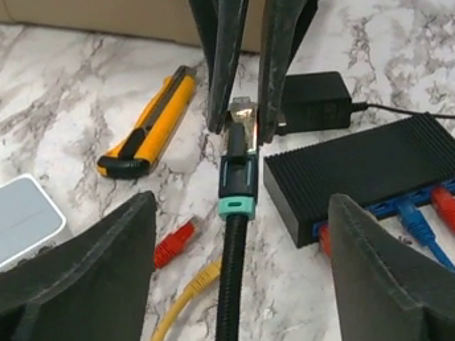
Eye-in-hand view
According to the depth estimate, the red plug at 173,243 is 34.1cm from the camera.
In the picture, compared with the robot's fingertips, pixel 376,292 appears lower.
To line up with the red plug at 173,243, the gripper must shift left.
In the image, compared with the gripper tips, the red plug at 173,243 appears lower.
